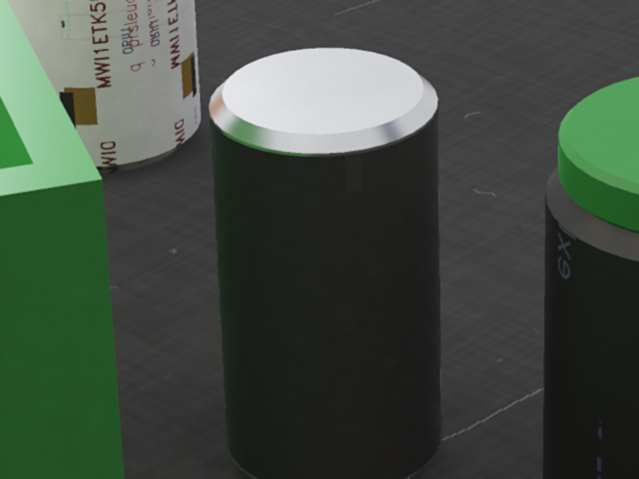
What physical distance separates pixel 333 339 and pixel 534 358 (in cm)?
12.0

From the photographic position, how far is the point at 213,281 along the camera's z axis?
3.166 feet

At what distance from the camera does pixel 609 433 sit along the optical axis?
30.59 inches

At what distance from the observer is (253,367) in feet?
2.72

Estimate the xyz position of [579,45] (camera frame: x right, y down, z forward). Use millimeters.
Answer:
(104, -78, 1128)

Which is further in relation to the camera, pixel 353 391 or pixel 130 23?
pixel 130 23

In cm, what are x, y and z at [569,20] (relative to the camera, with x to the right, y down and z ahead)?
(10.2, -8.9, 115.0)

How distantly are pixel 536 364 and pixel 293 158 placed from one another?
0.16 meters

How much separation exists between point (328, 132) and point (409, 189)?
0.03 metres

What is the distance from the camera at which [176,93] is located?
1035 mm

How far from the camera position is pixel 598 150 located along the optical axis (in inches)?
29.94

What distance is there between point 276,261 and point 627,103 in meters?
0.11

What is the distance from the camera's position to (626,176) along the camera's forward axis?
2.449ft

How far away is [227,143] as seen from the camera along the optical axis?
799 mm

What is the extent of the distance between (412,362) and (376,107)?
0.08 m

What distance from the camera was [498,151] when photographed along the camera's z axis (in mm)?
1047

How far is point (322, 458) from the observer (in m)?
0.83

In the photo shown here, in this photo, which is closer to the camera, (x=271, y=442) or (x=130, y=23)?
(x=271, y=442)

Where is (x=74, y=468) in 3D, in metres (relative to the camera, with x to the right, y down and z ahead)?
(-0.050, 0.047, 0.577)

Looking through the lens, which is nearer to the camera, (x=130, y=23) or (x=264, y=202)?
(x=264, y=202)
